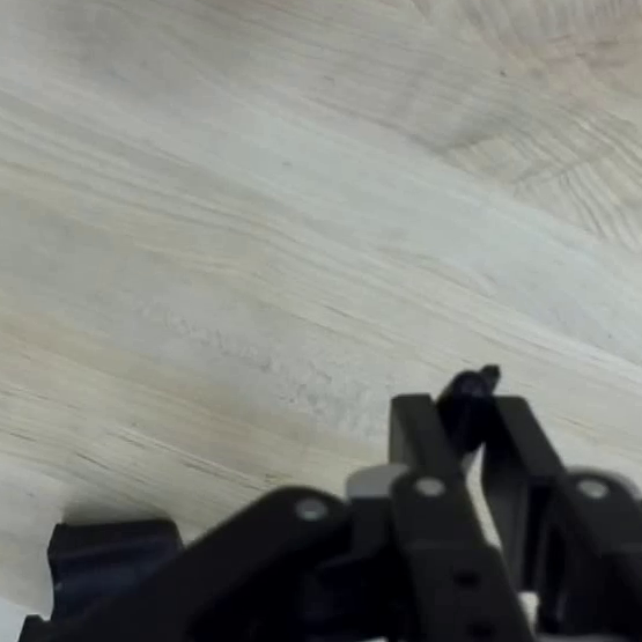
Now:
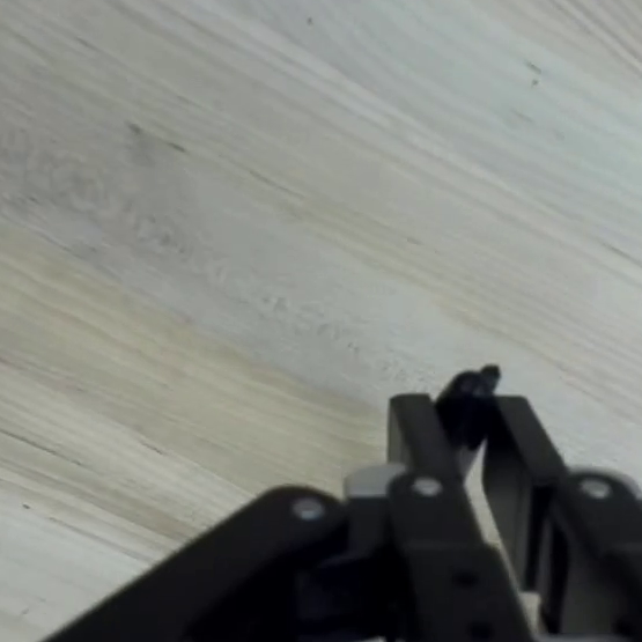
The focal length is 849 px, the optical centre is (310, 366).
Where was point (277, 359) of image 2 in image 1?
hidden
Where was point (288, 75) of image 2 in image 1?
[595, 368]
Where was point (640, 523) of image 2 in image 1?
on the gripper
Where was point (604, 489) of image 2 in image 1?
on the gripper
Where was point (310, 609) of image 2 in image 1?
on the gripper
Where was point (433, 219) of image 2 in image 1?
out of view
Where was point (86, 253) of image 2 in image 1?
hidden
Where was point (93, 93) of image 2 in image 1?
hidden
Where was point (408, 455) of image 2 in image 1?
on the gripper
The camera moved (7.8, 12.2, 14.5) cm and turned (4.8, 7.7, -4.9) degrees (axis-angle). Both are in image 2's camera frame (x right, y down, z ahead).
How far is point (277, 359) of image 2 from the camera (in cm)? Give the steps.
Match in image 1: hidden, so can't triangulate
Estimated depth ≈ 26.9 cm
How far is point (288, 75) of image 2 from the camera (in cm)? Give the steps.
Match in image 1: (595, 368)
Lens distortion: small
With the camera's turn undone = (595, 368) rotated by (-4.8, -7.7, 4.9) degrees = (470, 457)
Parallax in y = 457 - 75 = 382 px
Pixels from centre = 457 - 366 = 91 px
Depth = (focal length × move down - pixels from centre × move ahead) / parallax = (849 × 12.2 - 91 × 14.5) / 382 = (10357.8 - 1319.5) / 382 = 9038.3 / 382 = 23.7 cm
